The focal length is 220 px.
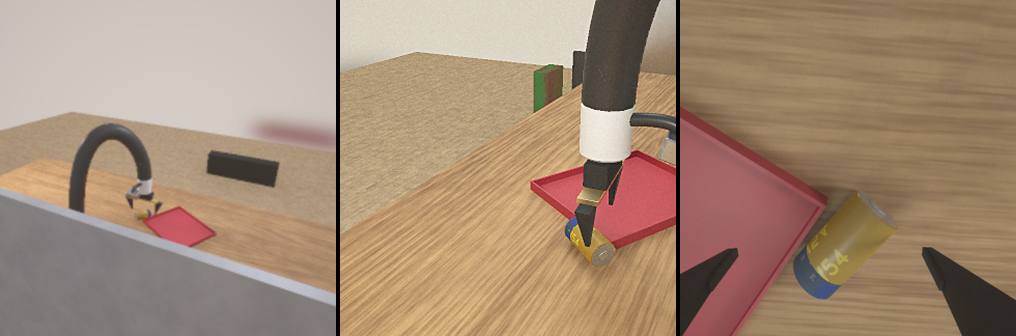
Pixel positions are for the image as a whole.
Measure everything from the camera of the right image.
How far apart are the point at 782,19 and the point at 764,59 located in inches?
0.92

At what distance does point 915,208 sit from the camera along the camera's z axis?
6.00 inches

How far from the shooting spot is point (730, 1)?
0.121m

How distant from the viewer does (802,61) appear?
12.9cm

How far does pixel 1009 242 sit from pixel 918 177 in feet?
0.279

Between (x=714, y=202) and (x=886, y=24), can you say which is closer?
(x=886, y=24)

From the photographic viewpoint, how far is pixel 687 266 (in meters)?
0.157

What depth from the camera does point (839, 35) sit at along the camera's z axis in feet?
0.413

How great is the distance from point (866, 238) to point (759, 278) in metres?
0.093

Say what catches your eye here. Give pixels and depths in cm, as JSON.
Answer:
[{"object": "battery", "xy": [843, 245], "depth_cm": 12.2}]

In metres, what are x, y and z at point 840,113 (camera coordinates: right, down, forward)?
(-0.004, -0.033, 0.136)

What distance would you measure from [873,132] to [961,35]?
7.3cm

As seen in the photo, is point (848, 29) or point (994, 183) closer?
point (848, 29)

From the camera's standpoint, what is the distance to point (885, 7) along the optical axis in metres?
0.123

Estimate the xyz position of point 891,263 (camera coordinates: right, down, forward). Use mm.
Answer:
(32, 69, 163)

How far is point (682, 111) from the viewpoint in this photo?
0.424 ft

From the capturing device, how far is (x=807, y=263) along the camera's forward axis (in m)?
0.130
